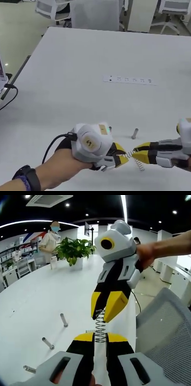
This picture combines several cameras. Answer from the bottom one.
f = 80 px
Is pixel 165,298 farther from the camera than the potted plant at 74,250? No
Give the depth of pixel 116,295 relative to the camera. 11.6cm
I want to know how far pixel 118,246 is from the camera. 13.7cm
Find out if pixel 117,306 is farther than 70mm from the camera Yes
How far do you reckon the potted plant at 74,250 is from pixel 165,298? 70.7cm
